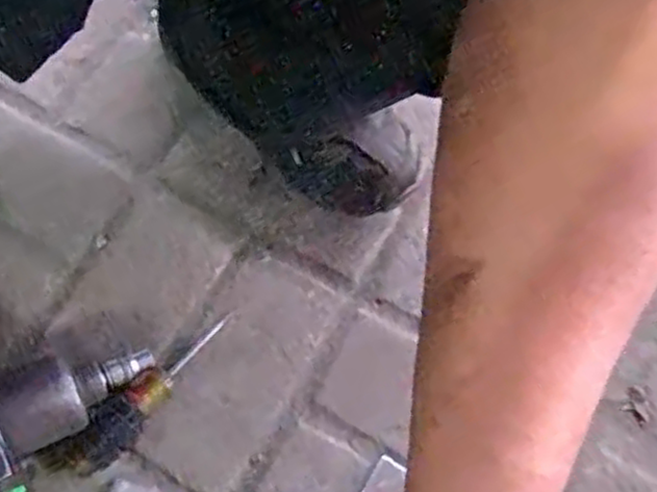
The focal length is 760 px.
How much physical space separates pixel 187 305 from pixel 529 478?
1.388 feet

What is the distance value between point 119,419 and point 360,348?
0.662 ft

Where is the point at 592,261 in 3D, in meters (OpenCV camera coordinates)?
(0.082, 0.005, 0.245)

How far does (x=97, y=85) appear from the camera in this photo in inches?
27.27

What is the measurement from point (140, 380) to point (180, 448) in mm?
63

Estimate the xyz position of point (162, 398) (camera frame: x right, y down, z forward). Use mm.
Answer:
(-130, 119, 576)

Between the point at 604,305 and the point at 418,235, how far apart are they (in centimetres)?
43.7

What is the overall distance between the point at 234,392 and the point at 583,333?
1.320ft

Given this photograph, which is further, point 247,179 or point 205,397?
point 247,179

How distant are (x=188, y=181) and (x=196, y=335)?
0.142 meters

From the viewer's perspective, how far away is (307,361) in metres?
0.617

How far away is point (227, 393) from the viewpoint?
23.80 inches

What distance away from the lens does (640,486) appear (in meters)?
0.606

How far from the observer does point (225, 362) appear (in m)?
0.612

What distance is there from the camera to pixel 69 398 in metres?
0.535

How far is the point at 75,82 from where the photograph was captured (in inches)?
27.29

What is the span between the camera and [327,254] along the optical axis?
0.654m

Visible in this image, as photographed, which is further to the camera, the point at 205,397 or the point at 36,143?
the point at 36,143

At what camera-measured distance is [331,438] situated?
1.954 ft

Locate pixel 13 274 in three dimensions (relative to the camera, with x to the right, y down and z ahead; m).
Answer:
(-0.265, 0.023, 0.615)
